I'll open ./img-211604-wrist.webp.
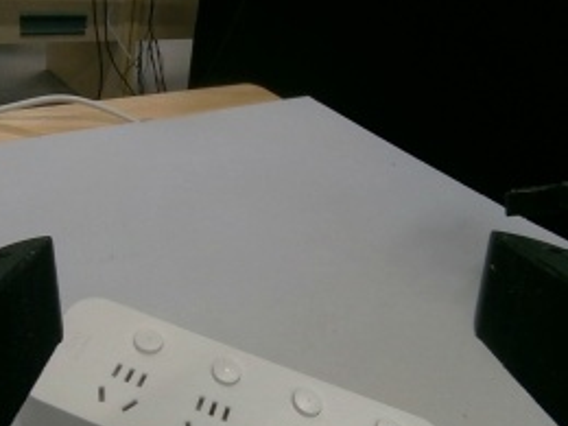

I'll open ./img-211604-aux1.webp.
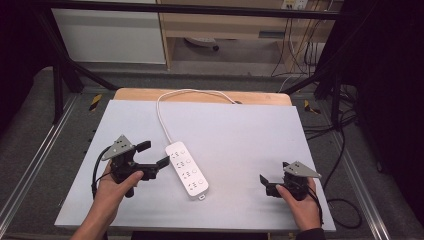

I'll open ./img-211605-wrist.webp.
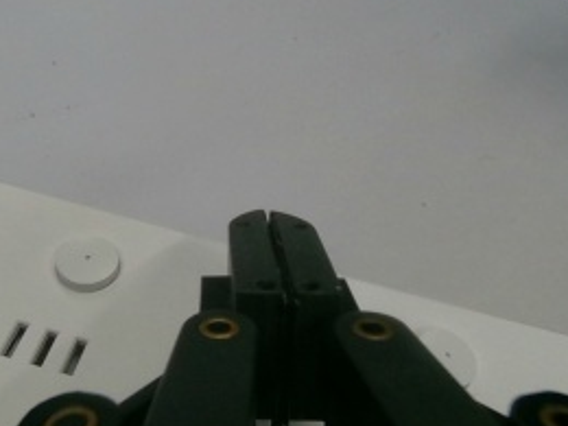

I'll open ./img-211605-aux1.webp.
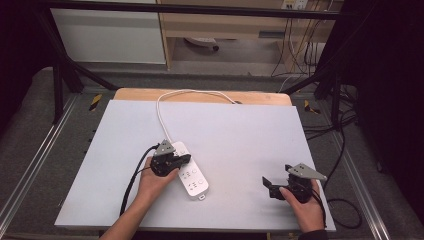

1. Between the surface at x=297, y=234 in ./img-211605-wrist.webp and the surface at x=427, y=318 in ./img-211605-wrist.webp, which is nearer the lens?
The surface at x=297, y=234 in ./img-211605-wrist.webp
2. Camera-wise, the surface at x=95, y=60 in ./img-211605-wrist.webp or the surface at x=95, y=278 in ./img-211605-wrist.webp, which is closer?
The surface at x=95, y=278 in ./img-211605-wrist.webp
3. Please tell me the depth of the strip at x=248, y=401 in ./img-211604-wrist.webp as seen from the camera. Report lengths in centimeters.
Approx. 22.2 cm
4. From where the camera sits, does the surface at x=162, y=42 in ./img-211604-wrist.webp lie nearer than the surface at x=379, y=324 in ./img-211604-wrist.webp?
No
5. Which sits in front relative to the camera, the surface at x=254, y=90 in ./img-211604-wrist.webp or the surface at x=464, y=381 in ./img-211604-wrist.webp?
The surface at x=464, y=381 in ./img-211604-wrist.webp
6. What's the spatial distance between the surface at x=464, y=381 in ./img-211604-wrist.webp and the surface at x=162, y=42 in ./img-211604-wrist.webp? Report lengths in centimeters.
Approx. 159.4 cm
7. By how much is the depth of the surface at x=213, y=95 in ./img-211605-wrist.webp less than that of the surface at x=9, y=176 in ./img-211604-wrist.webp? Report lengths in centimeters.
13.9 cm
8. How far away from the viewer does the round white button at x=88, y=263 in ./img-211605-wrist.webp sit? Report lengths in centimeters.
Approx. 10.1 cm
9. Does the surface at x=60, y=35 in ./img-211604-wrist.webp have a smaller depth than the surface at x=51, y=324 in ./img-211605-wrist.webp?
No
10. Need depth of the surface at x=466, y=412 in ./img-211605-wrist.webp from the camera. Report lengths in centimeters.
Approx. 5.6 cm
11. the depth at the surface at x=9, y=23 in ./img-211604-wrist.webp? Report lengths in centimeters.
Approx. 123.4 cm
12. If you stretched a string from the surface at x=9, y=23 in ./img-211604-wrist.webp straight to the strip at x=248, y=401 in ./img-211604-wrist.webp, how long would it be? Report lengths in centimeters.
Approx. 140.0 cm
